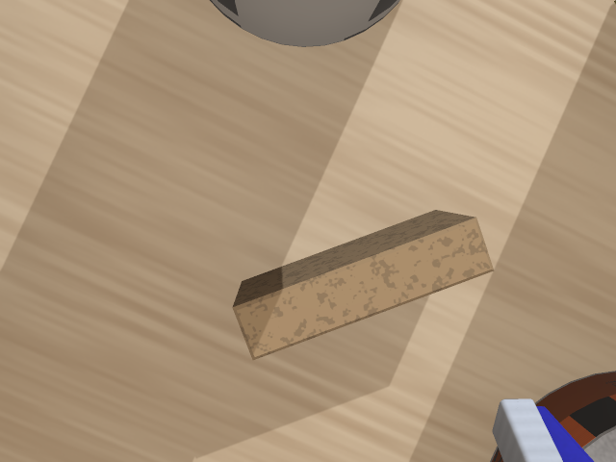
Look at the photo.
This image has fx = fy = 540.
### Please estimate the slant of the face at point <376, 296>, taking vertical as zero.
90°

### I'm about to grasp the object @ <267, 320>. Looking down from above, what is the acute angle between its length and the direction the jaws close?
20°

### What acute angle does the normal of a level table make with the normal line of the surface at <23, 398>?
0°

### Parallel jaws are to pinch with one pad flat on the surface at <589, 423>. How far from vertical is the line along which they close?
90°

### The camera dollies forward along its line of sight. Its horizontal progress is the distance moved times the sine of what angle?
6°

